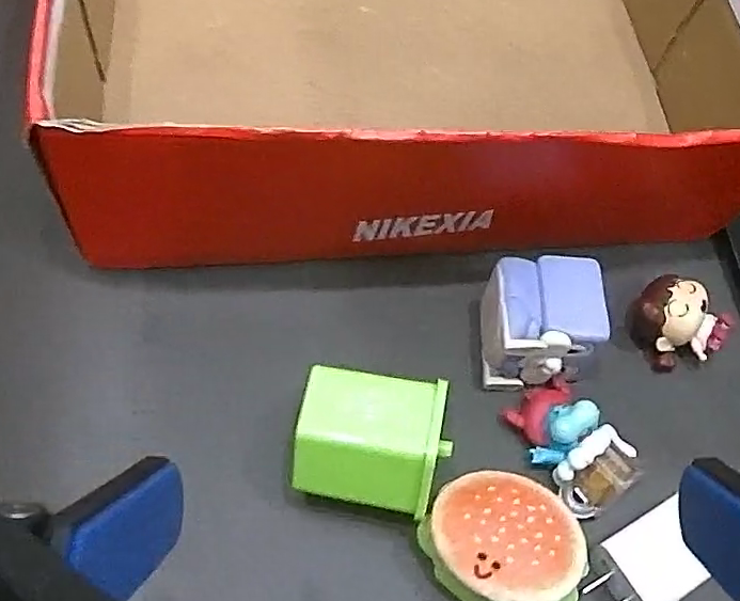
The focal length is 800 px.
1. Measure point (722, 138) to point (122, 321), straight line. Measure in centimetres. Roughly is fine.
roughly 25 centimetres
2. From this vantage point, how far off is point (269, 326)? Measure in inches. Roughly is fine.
roughly 13 inches
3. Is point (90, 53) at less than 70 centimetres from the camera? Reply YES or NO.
YES
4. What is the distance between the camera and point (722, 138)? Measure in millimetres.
roughly 272 millimetres
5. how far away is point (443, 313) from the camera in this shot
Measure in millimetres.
roughly 337 millimetres
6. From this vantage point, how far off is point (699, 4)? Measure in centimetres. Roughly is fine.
roughly 35 centimetres
